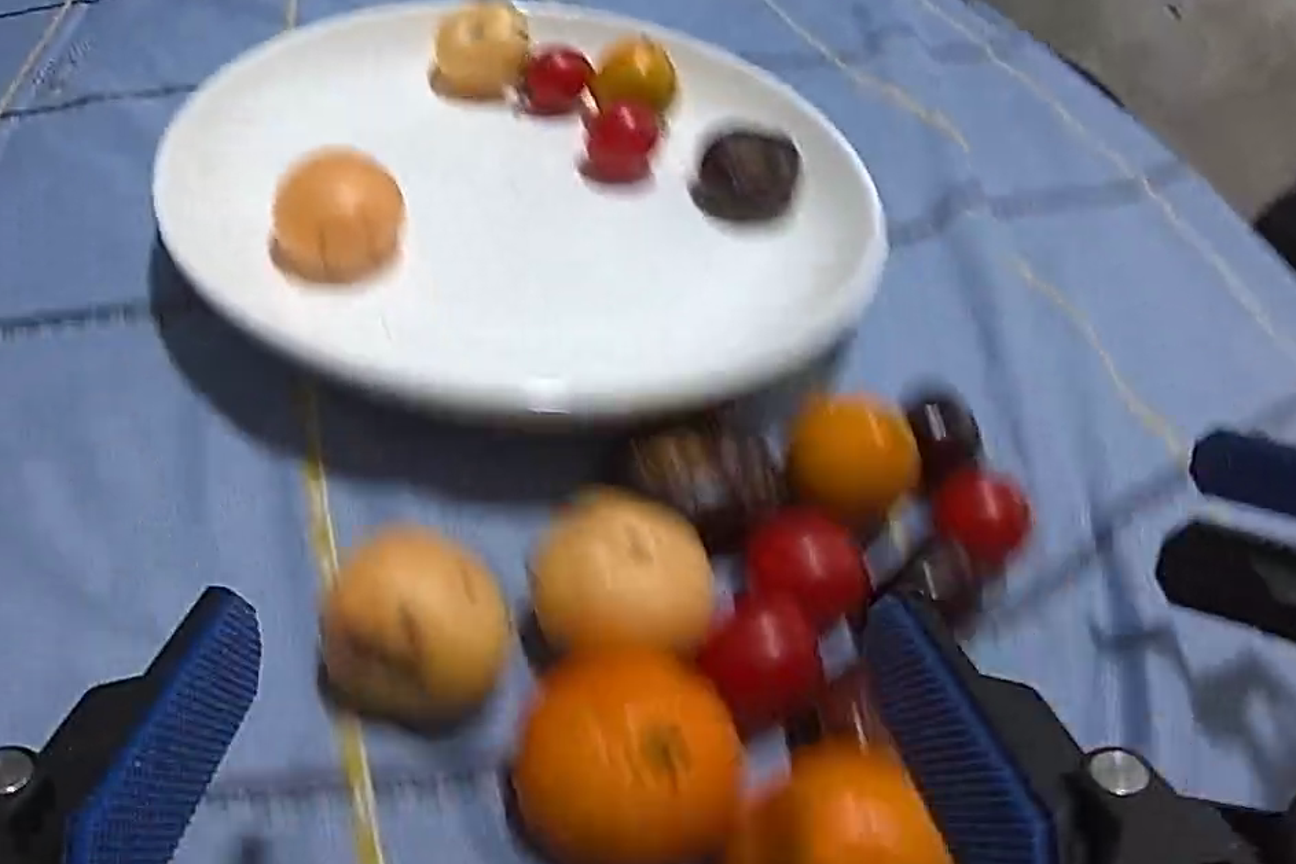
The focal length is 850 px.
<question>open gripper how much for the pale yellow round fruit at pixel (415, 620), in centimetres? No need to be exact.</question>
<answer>About 4 cm.</answer>
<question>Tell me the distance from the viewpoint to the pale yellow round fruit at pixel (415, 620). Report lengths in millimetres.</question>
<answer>About 160 mm.</answer>
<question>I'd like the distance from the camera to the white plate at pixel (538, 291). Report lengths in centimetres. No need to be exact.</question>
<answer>About 27 cm.</answer>
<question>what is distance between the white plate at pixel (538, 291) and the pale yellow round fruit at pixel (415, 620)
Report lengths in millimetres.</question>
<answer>About 138 mm.</answer>
